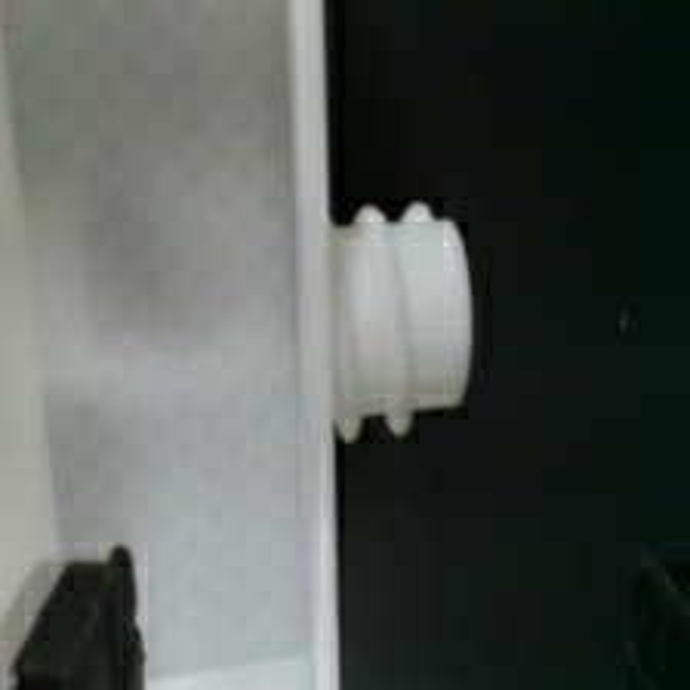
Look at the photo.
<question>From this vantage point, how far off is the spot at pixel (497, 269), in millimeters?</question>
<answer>124 millimeters.</answer>
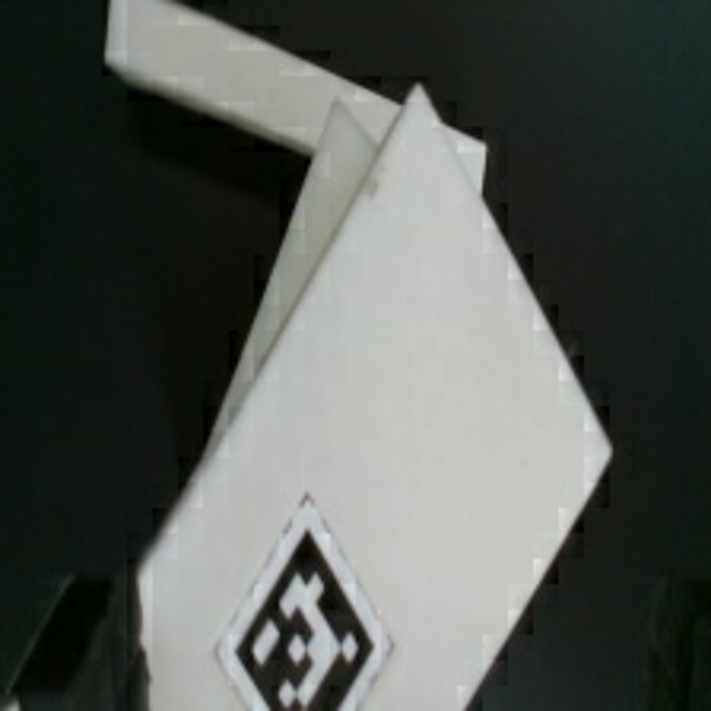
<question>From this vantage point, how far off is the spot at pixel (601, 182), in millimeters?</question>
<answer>276 millimeters.</answer>
